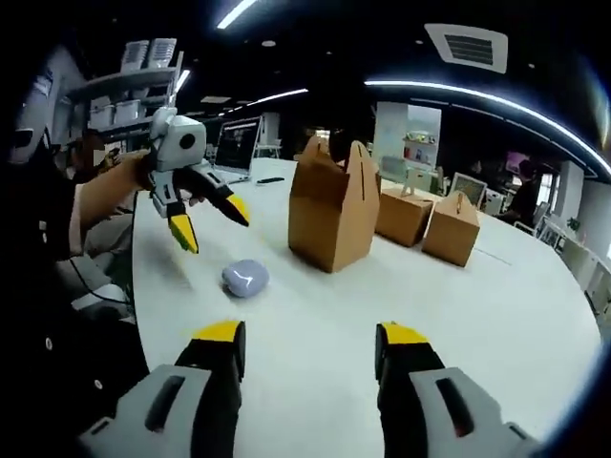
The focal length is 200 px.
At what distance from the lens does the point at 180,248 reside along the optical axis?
284 millimetres

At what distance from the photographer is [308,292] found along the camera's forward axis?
0.229 meters

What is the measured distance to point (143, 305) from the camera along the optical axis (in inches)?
6.40

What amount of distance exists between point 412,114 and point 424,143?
69.8cm

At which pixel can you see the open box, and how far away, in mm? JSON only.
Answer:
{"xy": [332, 215], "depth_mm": 240}

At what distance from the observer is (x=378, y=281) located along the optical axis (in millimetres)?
253

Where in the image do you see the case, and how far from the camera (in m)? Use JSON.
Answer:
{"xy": [245, 278], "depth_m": 0.208}

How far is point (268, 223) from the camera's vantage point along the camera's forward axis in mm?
399

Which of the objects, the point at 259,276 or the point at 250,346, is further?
the point at 259,276

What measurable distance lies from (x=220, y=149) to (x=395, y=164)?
2.993m

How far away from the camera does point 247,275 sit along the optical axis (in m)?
0.213

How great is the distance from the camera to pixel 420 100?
143.33 inches

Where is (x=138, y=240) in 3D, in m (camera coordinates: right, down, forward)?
(-0.328, 0.020, 0.284)

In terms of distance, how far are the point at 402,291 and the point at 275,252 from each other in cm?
19.3

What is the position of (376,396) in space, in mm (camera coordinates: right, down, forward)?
(53, 131, 112)

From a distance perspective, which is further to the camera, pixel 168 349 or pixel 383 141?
pixel 383 141

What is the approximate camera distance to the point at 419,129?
3252 mm

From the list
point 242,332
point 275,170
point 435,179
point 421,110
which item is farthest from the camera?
point 421,110

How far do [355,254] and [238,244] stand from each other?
0.186 meters
